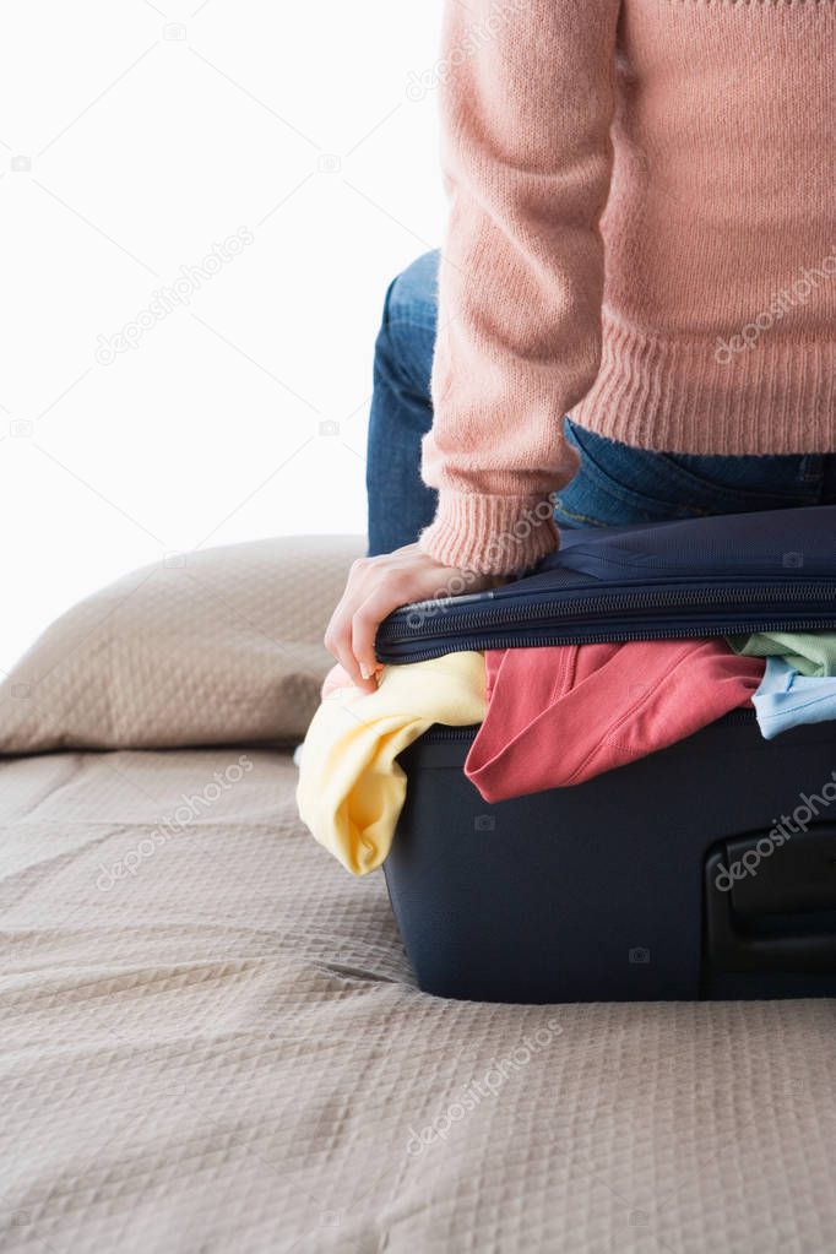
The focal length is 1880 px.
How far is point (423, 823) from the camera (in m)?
1.22
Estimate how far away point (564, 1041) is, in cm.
118.8
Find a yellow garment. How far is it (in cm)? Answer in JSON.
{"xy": [372, 750], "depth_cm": 120.1}
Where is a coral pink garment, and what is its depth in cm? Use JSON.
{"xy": [598, 707], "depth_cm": 117.4}
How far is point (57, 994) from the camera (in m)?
1.28
